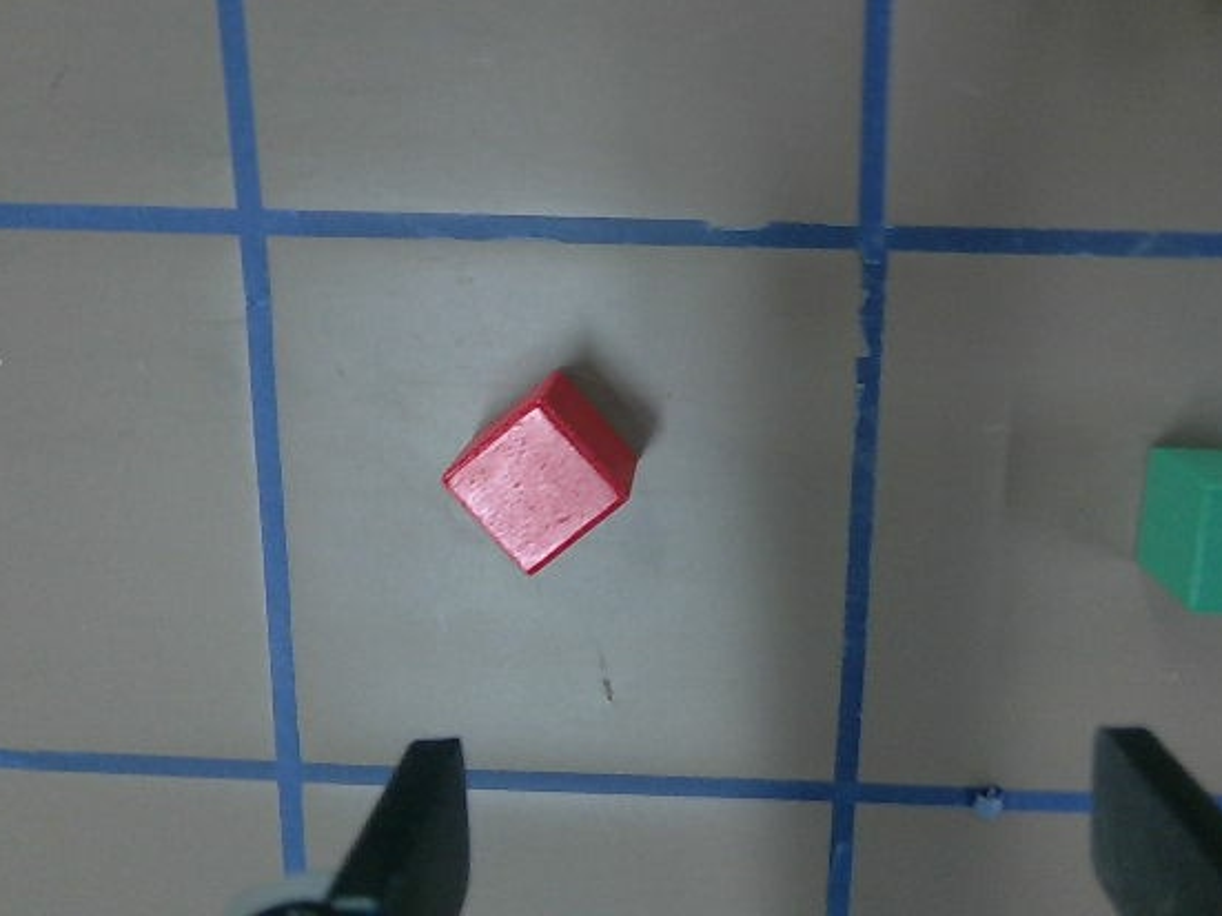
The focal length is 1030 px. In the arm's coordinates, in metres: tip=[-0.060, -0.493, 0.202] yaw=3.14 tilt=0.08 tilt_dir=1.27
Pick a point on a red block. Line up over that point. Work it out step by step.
Red block: pixel (548, 471)
Going straight down, the gripper lands at: (741, 409)
Gap right in the image: about -0.070 m
Gap up in the image: about -0.010 m
Image right, in the arm's axes = (cos(yaw), sin(yaw)) = (cos(3.14), sin(3.14)) = (-1.000, 0.002)
Image up, in the arm's axes = (-sin(yaw), cos(yaw)) = (-0.002, -1.000)
Move = gap right * image right + gap up * image up = -0.070 * (-1.000, 0.002) + (-0.010) * (-0.002, -1.000) = (0.070, 0.010) m
Target = tip + move = (-0.060, -0.493) + (0.070, 0.010) = (0.010, -0.483) m
Distance to move = sqrt(0.070^2 + 0.010^2) = 0.071 m
Lined up already (within 0.02 m)? 0.071 >= 0.02, so no
